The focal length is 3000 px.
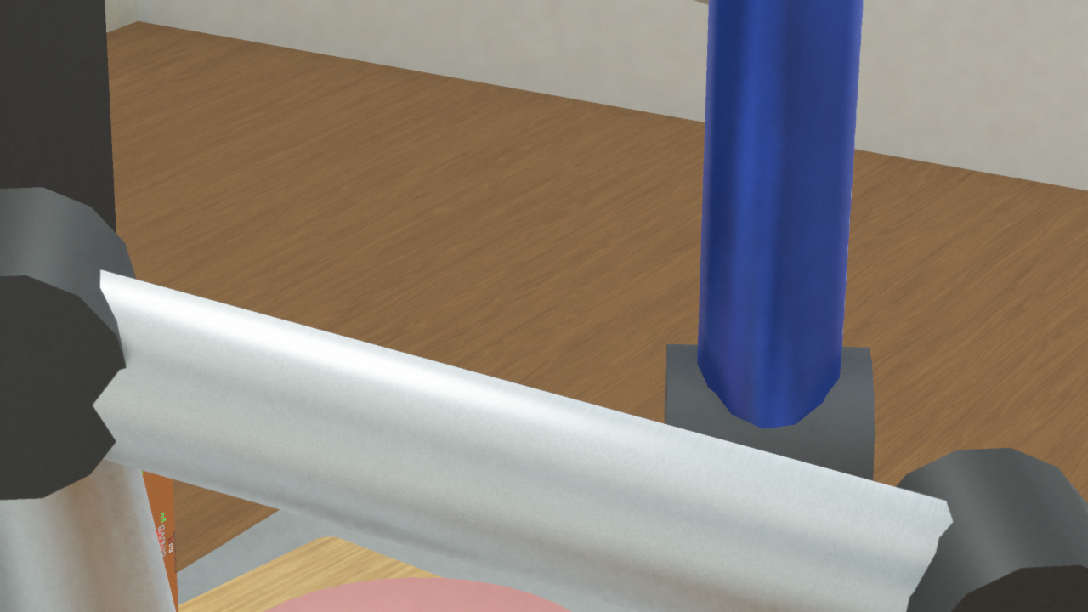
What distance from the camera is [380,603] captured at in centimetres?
178.9

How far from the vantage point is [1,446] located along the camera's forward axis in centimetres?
110.6

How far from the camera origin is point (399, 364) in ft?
3.61

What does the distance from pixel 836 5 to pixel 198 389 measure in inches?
22.40

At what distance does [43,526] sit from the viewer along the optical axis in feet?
3.73

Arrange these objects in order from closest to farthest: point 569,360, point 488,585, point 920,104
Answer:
point 488,585 → point 569,360 → point 920,104

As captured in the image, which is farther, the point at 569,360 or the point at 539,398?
the point at 569,360

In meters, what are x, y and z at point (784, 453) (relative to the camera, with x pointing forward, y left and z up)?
(1.684, -0.135, -0.083)

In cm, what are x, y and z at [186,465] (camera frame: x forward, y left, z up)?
(110.6, 13.2, -5.9)

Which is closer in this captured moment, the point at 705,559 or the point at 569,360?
the point at 705,559

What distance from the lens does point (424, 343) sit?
3.90 meters

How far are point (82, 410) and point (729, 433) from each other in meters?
0.64

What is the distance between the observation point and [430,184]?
177.00 inches

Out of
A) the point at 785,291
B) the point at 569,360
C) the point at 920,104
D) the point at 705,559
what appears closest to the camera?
the point at 705,559

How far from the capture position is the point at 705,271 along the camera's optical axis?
1.67m

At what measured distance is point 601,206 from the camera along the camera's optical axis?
14.469ft

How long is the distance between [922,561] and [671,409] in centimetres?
64.2

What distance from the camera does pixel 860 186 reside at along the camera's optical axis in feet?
14.76

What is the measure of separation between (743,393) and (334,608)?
28.9 centimetres

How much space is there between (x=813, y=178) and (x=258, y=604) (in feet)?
1.49

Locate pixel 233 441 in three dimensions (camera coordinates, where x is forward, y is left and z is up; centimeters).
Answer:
(109.4, 11.3, -4.9)

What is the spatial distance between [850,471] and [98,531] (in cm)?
64.1
